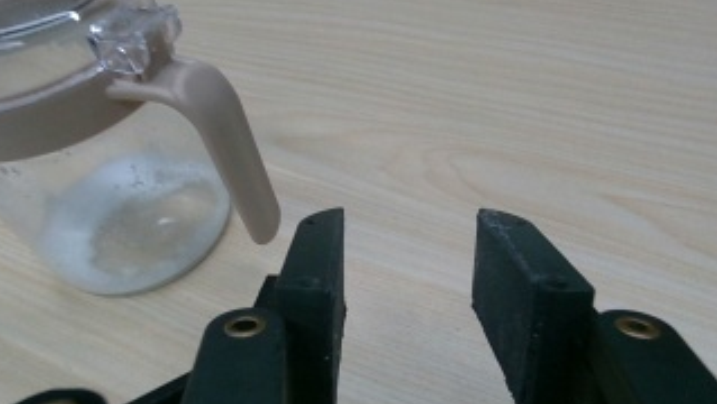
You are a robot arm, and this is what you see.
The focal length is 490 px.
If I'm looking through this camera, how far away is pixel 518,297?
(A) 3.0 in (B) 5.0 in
(A) 3.0 in
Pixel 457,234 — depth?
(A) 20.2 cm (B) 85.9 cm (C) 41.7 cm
(A) 20.2 cm
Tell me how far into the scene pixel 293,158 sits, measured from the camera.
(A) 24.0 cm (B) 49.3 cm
(A) 24.0 cm
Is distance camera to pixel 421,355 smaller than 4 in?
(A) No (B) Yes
(A) No
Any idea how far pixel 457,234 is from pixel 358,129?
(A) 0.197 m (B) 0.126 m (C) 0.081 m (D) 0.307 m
(C) 0.081 m
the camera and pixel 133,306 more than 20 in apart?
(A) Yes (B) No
(B) No
